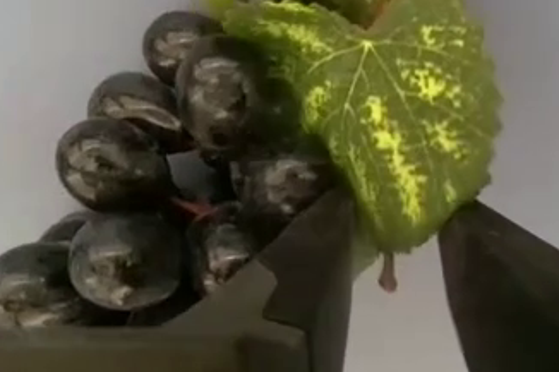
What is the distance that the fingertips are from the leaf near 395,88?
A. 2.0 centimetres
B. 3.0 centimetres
B.
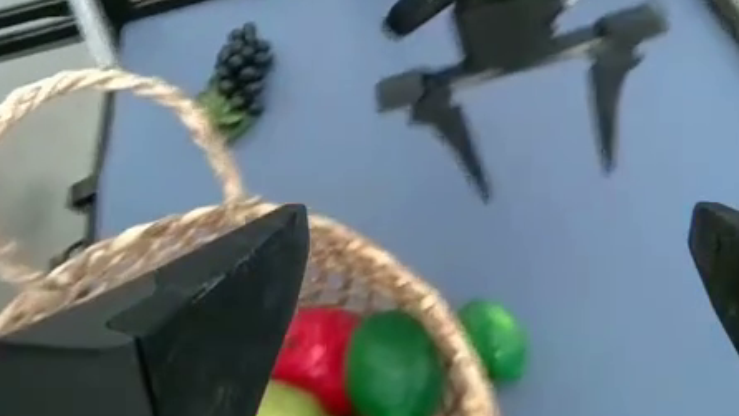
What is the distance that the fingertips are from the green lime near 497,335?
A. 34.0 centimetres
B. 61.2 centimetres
A.
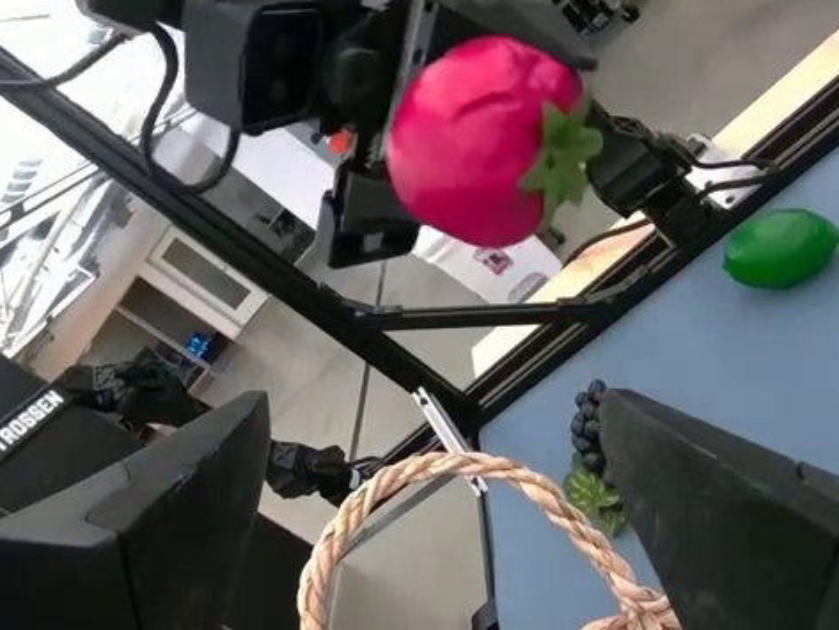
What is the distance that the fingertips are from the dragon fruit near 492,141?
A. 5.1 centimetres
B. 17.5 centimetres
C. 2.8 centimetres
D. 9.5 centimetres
D.
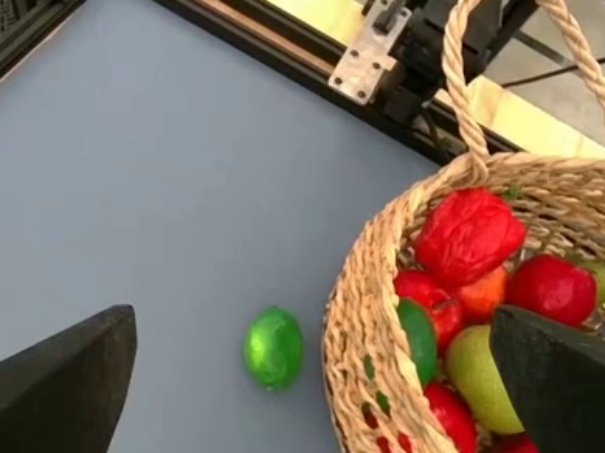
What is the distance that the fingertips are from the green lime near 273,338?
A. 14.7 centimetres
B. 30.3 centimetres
B.
